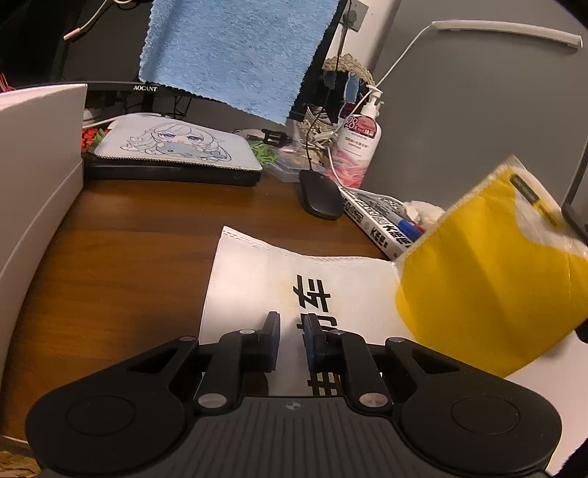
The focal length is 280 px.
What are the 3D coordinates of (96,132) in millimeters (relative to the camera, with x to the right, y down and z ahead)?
(-276, -173, 277)

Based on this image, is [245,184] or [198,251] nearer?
[198,251]

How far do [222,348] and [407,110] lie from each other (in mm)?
521

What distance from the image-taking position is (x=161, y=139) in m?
0.313

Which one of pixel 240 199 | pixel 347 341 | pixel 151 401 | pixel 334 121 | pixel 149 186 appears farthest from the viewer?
pixel 334 121

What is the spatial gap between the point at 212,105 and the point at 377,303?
498 millimetres

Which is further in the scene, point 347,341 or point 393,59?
point 393,59

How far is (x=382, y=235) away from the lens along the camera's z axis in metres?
0.316

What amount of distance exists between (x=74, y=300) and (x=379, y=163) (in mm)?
535

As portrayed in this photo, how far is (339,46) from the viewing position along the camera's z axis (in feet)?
1.678

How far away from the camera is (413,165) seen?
0.434 m

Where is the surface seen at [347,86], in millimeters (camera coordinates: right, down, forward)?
(126, -405, 552)

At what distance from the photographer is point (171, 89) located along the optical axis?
0.359 m

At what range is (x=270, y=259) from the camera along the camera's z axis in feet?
0.720

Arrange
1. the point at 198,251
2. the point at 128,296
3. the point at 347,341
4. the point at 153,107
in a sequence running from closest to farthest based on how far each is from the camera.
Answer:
the point at 347,341 → the point at 128,296 → the point at 198,251 → the point at 153,107

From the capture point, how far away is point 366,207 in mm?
357

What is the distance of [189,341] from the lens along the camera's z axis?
0.288 ft

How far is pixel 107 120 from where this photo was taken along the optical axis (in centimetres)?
32.5

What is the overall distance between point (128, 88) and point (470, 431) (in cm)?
52.7

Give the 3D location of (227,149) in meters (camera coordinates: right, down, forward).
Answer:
(-0.093, -0.149, 0.353)

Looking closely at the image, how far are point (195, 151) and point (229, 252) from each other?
0.588 feet

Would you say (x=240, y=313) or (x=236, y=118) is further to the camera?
(x=236, y=118)

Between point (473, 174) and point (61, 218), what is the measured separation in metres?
0.502
